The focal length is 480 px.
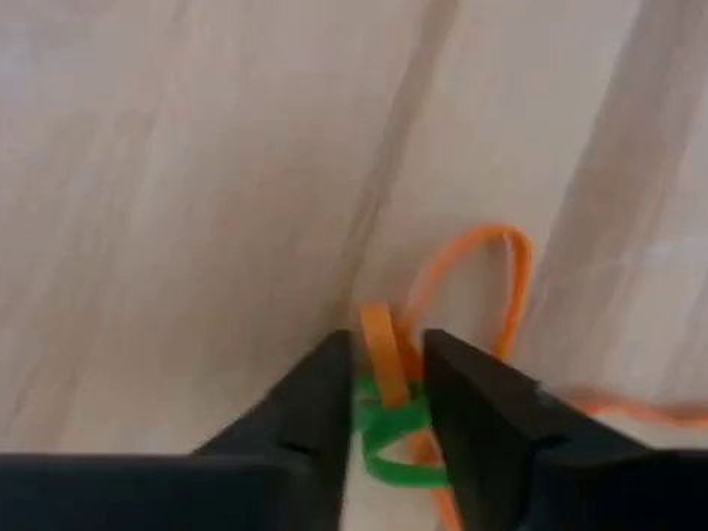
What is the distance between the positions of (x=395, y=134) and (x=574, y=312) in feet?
0.206

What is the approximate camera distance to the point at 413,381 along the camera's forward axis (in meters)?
0.106

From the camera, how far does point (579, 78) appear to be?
11.2 cm

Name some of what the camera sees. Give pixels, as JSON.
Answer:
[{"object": "green band", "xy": [379, 416]}, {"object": "orange band", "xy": [379, 334]}]

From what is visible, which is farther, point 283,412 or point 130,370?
point 130,370

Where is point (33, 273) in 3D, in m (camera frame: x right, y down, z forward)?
(-0.065, 0.002, 0.096)

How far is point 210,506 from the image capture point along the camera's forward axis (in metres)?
0.035

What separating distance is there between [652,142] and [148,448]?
13.8cm

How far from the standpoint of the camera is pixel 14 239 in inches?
3.70

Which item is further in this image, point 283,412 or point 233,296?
point 233,296

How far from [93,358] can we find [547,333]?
0.106 m

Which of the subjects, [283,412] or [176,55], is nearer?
[283,412]

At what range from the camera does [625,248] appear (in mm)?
122

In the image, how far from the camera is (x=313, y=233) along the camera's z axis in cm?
10.6

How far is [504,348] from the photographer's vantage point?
11.7 cm

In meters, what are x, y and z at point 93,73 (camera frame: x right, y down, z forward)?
(-0.051, -0.037, 0.092)

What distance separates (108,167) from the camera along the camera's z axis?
9.5 cm

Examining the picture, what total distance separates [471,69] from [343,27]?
2.9 centimetres
